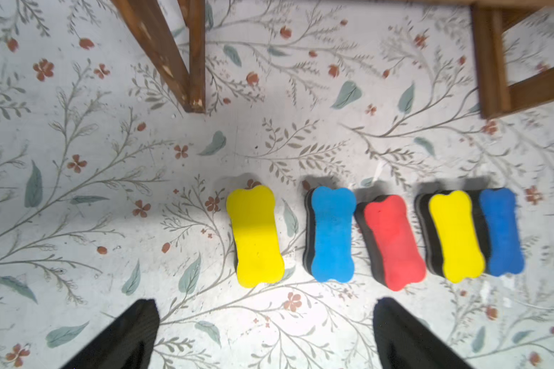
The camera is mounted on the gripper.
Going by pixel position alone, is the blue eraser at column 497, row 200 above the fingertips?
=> Yes.
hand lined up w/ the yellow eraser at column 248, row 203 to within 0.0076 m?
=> No.
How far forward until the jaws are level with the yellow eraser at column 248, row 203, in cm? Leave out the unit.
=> 9.5
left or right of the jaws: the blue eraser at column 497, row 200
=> right
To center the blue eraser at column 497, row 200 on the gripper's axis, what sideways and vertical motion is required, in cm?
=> right 20.4, down 2.5
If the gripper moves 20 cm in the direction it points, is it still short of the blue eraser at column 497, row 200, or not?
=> No.
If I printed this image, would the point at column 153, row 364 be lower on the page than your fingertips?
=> Yes.
